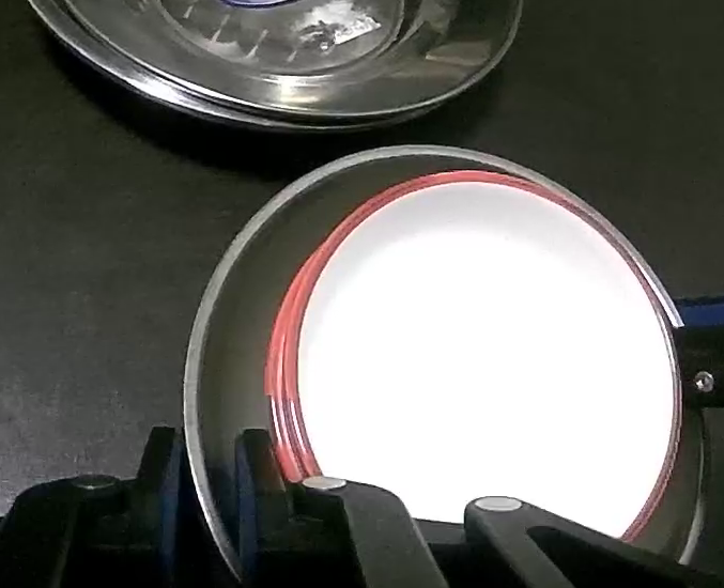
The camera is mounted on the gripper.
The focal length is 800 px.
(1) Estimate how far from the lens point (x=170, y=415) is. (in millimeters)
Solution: The camera is 195 mm from point (x=170, y=415).
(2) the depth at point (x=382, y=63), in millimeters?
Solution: The camera is 239 mm from point (x=382, y=63).
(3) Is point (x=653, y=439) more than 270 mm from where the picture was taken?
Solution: No.
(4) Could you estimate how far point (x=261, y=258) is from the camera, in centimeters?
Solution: It's about 16 cm away.
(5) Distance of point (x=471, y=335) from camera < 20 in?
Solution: Yes.
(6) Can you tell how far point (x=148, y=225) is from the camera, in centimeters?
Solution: Around 21 cm.
